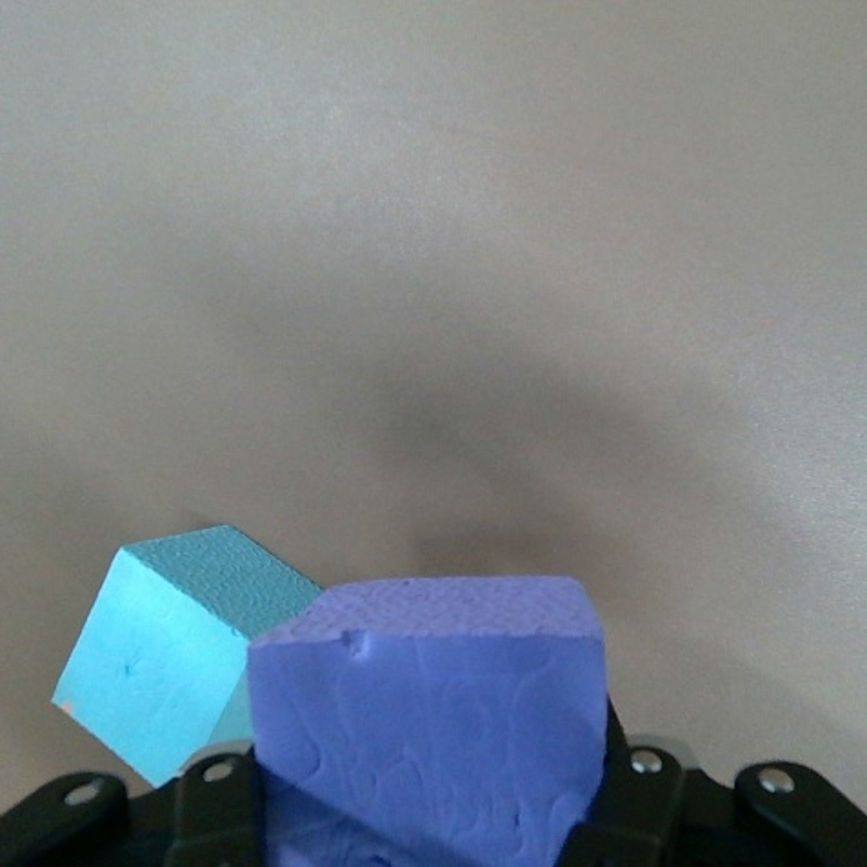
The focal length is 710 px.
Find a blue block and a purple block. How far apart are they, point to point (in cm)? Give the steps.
Blue block: at (153, 680), depth ≈ 22.3 cm
Purple block: at (431, 709), depth ≈ 10.9 cm
Offset in the image plane ≈ 10.6 cm
Depth offset = 22.3 - 10.9 = 11.4 cm
Straight-line distance = √(offset in the image plane² + depth offset²) = √(10.6² + 11.4²) = 15.6 cm
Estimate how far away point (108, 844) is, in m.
0.102
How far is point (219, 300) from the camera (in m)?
0.280
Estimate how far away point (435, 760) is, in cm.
11.0
